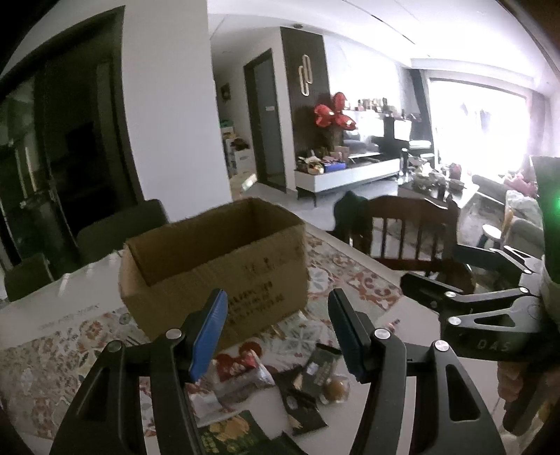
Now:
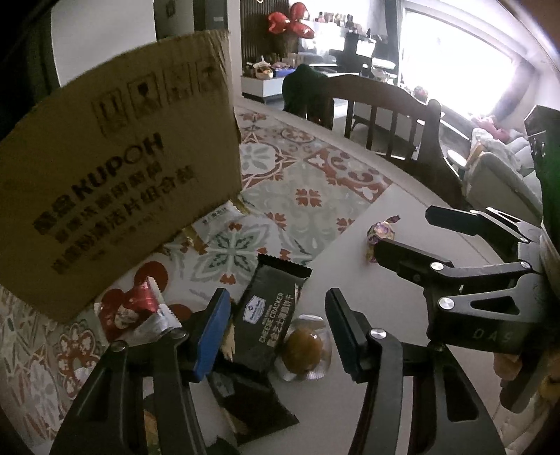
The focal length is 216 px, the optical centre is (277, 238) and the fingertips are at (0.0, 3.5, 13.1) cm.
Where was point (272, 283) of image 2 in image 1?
[322, 357]
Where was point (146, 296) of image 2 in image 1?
[251, 359]
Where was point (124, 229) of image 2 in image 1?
[242, 323]
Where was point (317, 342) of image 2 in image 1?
[342, 386]
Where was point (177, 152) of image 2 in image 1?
[277, 288]
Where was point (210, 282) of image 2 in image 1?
[288, 356]
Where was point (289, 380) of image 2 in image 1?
[325, 403]
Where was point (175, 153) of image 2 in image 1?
[276, 288]
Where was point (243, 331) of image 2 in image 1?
[306, 378]
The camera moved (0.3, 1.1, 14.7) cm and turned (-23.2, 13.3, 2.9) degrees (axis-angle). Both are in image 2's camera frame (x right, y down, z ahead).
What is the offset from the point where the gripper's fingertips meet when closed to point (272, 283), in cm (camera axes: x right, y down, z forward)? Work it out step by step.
In image 1: (322, 357)
Lens distortion: too large to triangulate
Depth by eye ≈ 14.2 cm
Right of the camera = (x - centre x) * depth / focal length = (272 - 277) * 14.2 / 216 = -0.3 cm
Down from the camera = (y - centre y) * depth / focal length = (283 - 238) * 14.2 / 216 = 3.0 cm
From the fingertips = (right, down, depth) - fingertips = (-0.3, 3.0, 14.2) - (0.0, 3.5, 13.1) = (-0.3, -0.5, 1.1) cm
Would the fingertips close on that exact spot? maybe
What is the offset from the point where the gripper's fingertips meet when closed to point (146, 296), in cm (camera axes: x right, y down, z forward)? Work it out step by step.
In image 1: (251, 359)
Lens distortion: too large to triangulate
Depth by eye ≈ 12.8 cm
Right of the camera ≈ -9.3 cm
Down from the camera ≈ 4.2 cm
From the fingertips = (right, down, depth) - fingertips = (-9.3, 4.2, 12.8) - (0.0, 3.5, 13.1) = (-9.3, 0.7, -0.3) cm
Would the fingertips close on that exact spot? no
